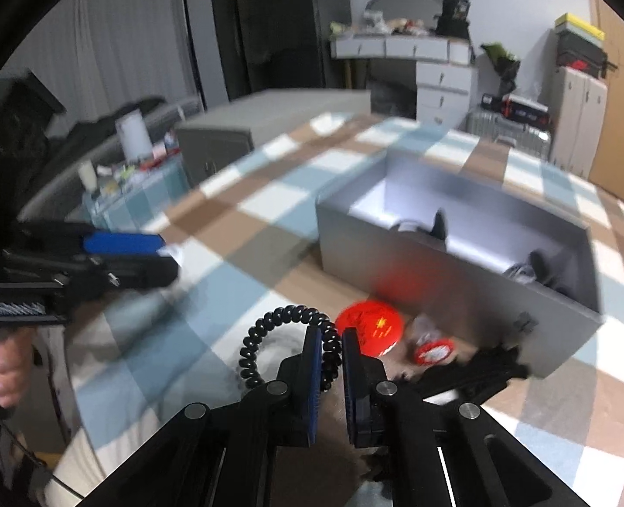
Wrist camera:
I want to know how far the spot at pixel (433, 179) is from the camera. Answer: Close to 19.6 centimetres.
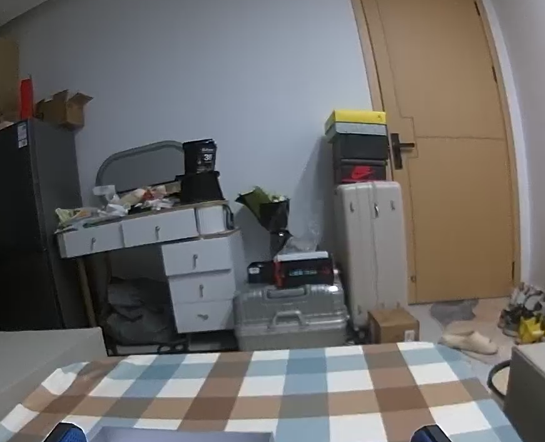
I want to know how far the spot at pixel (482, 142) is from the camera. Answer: Close to 213.4 centimetres.
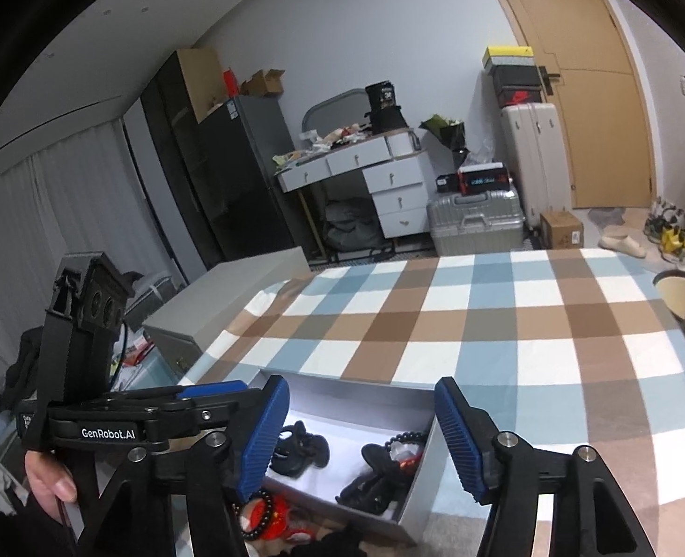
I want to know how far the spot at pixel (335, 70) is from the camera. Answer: Close to 175.4 centimetres.
